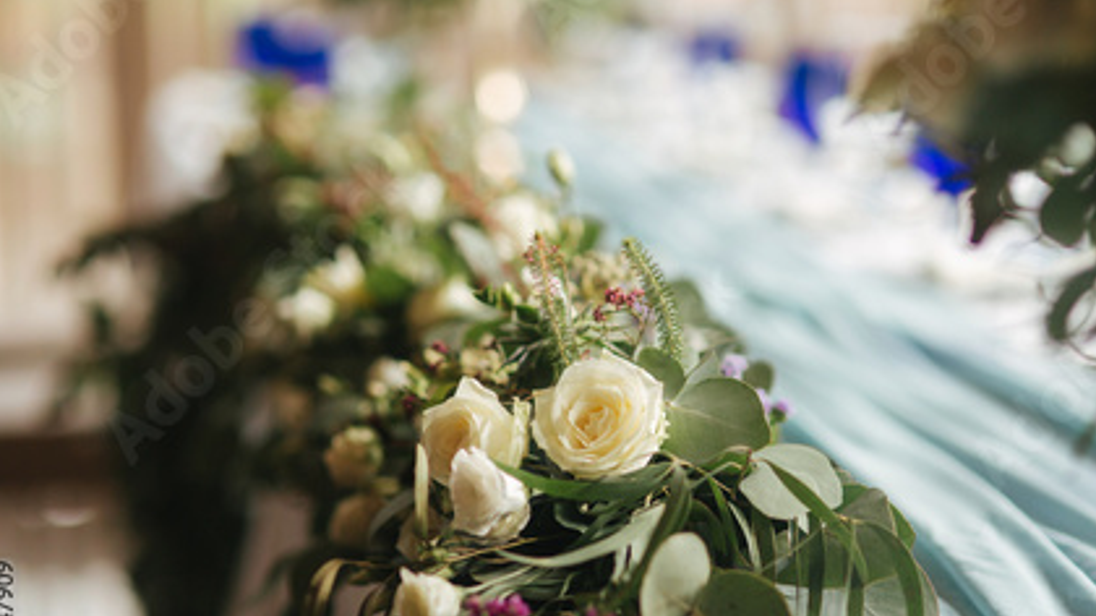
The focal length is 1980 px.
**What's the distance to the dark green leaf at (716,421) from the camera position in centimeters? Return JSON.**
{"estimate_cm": 86.6}

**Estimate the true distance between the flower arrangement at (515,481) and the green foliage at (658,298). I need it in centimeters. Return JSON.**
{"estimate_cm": 11.6}

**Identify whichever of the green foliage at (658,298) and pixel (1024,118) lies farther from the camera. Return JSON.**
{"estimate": "green foliage at (658,298)"}

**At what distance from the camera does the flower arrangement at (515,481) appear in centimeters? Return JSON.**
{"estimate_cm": 83.5}

